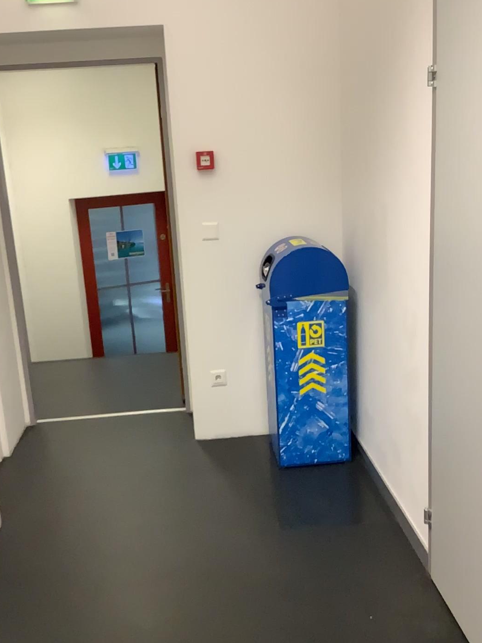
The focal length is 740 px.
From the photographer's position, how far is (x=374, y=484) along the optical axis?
3423 millimetres

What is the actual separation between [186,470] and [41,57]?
2236 mm

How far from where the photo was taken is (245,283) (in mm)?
3865

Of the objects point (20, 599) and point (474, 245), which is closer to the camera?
point (474, 245)

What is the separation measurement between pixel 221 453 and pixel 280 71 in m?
1.93

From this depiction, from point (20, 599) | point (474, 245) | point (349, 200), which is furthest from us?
point (349, 200)

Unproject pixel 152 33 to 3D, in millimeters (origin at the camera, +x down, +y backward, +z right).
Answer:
(-1377, -3563, -425)

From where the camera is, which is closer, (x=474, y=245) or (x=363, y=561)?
(x=474, y=245)

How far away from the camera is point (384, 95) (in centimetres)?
287

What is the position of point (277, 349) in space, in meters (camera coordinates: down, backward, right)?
(0.13, -3.50, 0.17)

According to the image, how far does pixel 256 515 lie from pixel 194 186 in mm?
1621

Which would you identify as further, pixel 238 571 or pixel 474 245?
pixel 238 571

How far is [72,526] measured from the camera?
318 centimetres

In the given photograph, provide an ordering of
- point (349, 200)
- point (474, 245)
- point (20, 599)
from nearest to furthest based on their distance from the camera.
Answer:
point (474, 245) < point (20, 599) < point (349, 200)

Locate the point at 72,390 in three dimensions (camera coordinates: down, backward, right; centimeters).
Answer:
(46, -488, -111)

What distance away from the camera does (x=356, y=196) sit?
3478mm

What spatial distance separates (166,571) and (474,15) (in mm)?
2147

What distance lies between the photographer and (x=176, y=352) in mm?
4011

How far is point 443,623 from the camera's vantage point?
7.99 feet

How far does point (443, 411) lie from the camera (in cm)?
243

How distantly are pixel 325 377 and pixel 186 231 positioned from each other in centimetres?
101

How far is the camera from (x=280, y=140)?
3.69m

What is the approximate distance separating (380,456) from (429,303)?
3.46 ft
